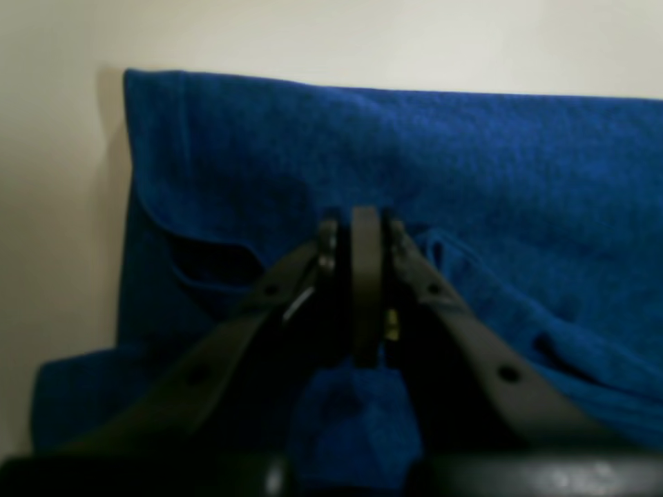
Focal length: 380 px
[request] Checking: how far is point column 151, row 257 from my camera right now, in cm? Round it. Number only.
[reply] 15
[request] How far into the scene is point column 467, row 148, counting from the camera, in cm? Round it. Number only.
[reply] 14
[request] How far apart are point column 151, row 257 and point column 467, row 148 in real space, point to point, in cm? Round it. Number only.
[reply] 13
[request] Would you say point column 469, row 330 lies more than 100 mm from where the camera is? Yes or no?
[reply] no
